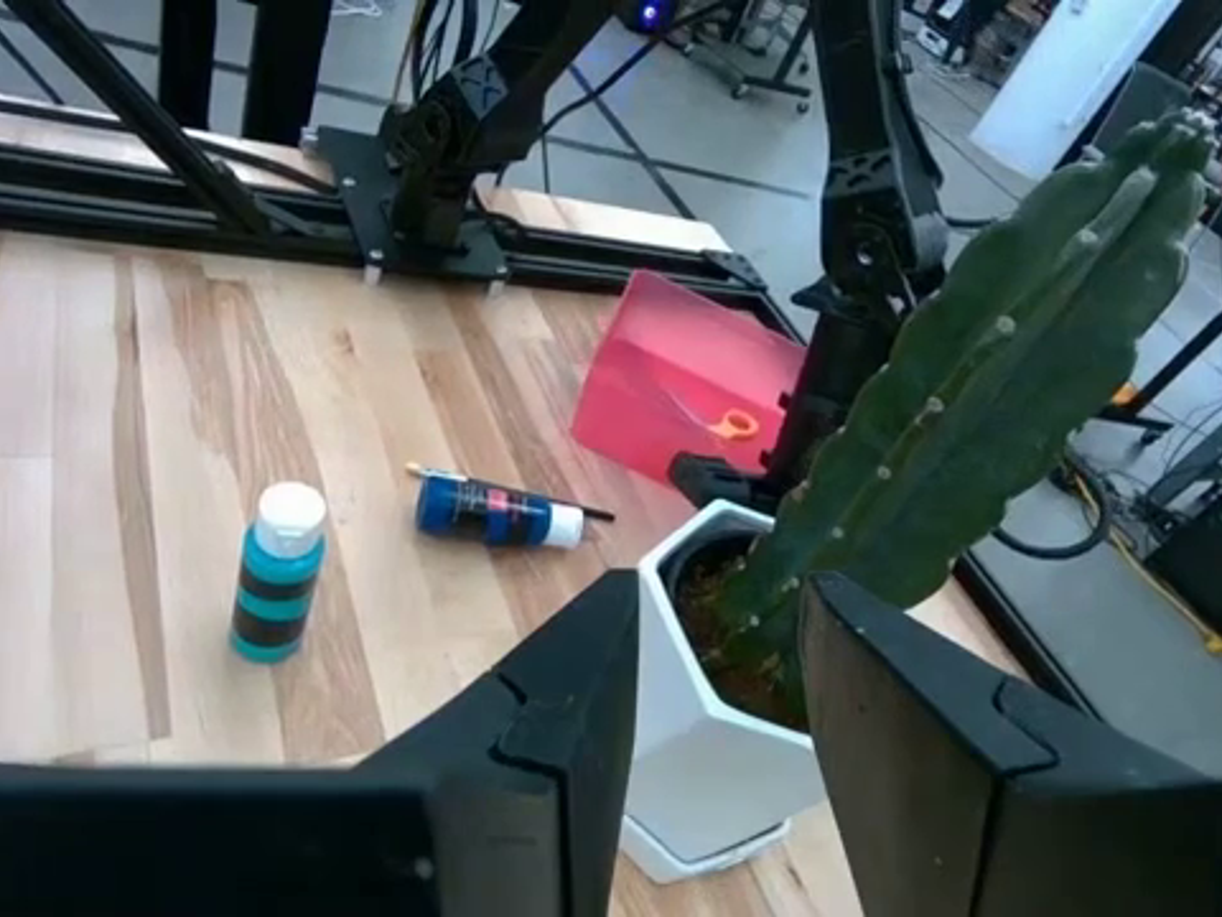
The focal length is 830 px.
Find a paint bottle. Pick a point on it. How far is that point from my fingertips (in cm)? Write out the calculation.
Where the fingertips would meet: pixel (723, 602), depth ≈ 10.9 cm
Paint bottle: pixel (283, 546), depth ≈ 35.8 cm
Forward = object depth − fingertip depth = 35.8 − 10.9 = 24.9 cm
Right of the fingertips ≈ -16.7 cm
Down from the fingertips ≈ 1.8 cm
Total distance = √(forward² + right² + down²) = √(24.9² + (-16.7)² + 1.8²) = 30.0 cm
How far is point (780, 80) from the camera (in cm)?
469.6
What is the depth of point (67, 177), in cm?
58.4
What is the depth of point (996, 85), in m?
5.257
